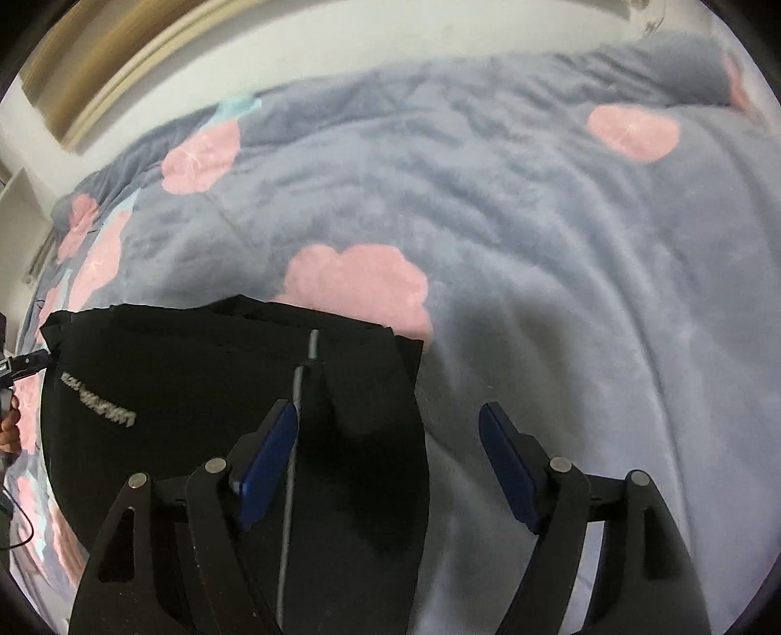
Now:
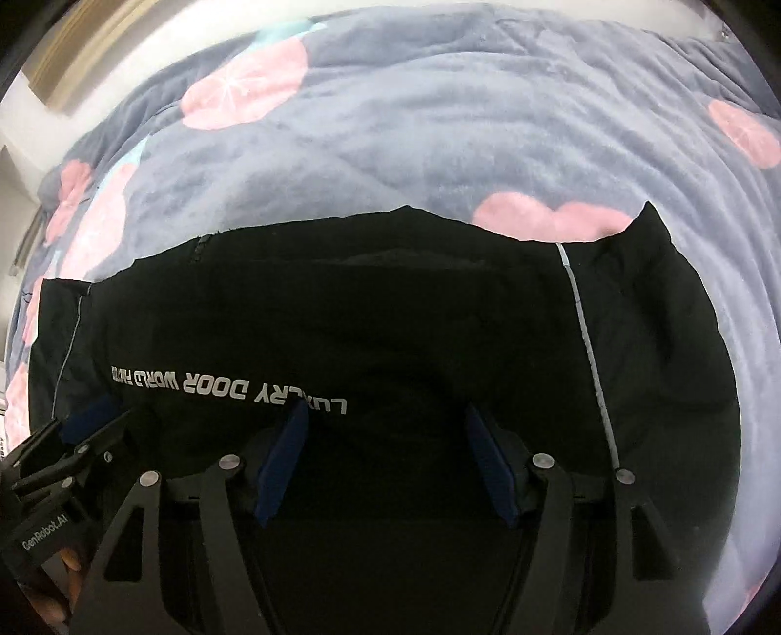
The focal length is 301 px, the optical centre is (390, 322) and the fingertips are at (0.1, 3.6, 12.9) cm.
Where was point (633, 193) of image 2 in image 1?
[418, 226]
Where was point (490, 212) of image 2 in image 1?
[300, 260]
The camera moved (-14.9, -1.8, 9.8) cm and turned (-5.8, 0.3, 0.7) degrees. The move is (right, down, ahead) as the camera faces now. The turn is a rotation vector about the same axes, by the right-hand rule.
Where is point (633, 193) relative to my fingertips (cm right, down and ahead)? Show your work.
Same point in image 1: (418, 226)
Lens distortion: too large to triangulate
Depth ~ 14.4 cm
Right of the camera ~ 17.0 cm
Down from the camera ~ -9.1 cm
From the fingertips = (right, down, depth) - fingertips = (17.0, -9.1, 14.4) - (0.1, 3.6, 12.9) = (16.9, -12.7, 1.5) cm
Between the fingers? no
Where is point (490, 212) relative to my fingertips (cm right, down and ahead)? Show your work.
Same point in image 1: (300, 260)
Lens distortion: too large to triangulate
Depth ~ 16.3 cm
Right of the camera ~ 5.9 cm
Down from the camera ~ -6.5 cm
From the fingertips = (right, down, depth) - fingertips = (5.9, -6.5, 16.3) - (0.1, 3.6, 12.9) = (5.8, -10.1, 3.4) cm
Between the fingers? no
